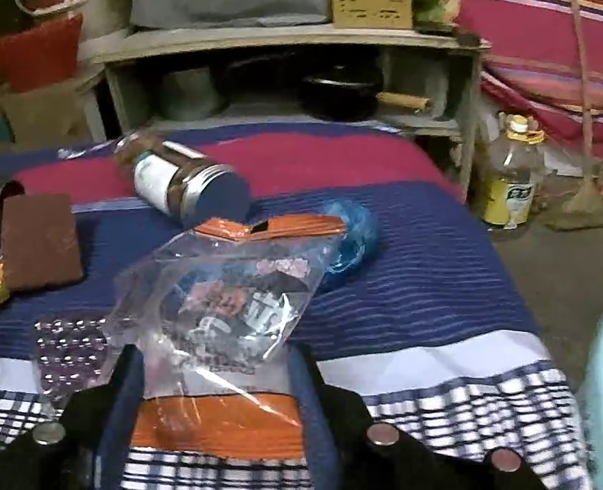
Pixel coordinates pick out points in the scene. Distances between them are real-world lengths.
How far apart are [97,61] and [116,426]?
839 mm

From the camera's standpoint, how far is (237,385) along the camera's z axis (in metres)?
0.11

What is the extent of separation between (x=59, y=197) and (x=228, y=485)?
10.53 inches

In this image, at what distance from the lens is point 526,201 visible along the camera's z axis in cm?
104.9

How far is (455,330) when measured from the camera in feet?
0.80

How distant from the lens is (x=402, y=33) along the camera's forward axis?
709mm

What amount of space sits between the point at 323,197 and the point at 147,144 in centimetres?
16.2

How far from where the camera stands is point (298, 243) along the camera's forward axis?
16.0 centimetres

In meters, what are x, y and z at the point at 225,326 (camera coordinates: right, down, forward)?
(-0.023, 0.025, 0.127)

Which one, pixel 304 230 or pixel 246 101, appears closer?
pixel 304 230

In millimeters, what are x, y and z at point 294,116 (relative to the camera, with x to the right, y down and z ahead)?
(-9, -275, 893)

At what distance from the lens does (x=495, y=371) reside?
0.22 m

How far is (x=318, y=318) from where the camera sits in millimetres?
262

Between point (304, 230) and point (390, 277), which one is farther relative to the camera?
point (390, 277)

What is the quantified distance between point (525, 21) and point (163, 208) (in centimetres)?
123.3

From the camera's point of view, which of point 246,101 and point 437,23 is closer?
point 437,23

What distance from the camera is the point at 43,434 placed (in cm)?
6.4
